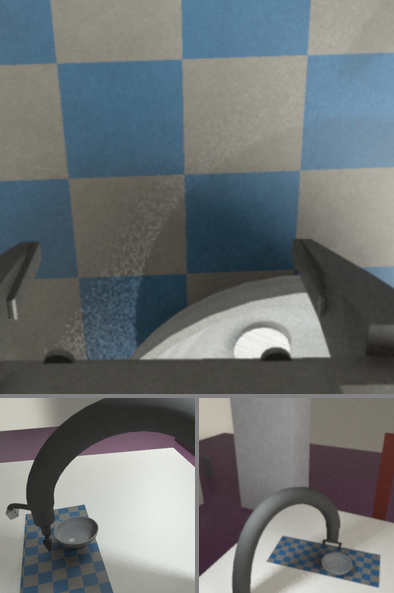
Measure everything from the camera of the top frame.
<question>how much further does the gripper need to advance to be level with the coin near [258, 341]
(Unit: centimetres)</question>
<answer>3.4 centimetres</answer>
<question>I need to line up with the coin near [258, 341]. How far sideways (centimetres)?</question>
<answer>Right 3.3 centimetres</answer>
